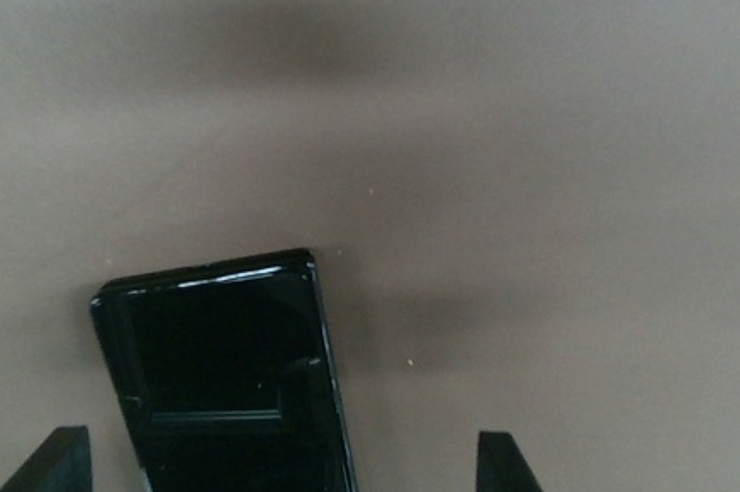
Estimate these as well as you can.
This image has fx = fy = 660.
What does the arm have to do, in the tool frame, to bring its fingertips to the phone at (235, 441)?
Left: 0.021 metres; down: 0.024 metres; forward: 0.052 metres.
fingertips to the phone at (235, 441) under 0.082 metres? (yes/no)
Yes.
